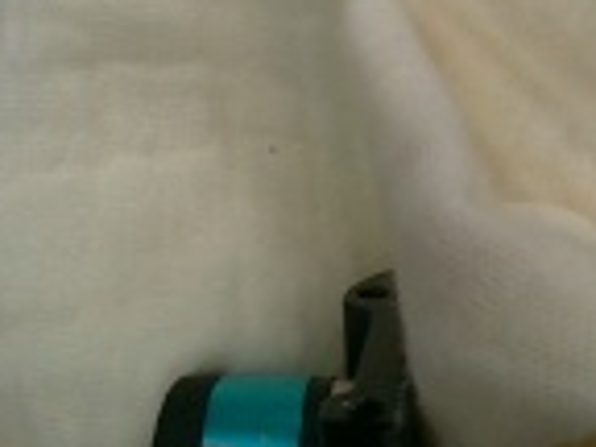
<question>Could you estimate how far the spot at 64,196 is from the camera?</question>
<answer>11.2cm or so.</answer>
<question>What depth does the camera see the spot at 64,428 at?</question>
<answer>9.9cm or so.</answer>
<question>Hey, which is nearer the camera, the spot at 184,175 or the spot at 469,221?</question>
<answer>I'd say the spot at 469,221.</answer>
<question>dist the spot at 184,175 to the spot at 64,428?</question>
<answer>They're about 3.3cm apart.</answer>
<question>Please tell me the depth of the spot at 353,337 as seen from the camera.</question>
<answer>Roughly 9.4cm.</answer>
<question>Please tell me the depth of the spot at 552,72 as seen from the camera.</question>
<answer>Somewhere near 10.9cm.</answer>
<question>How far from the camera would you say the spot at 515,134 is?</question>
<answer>Roughly 10.7cm from the viewpoint.</answer>
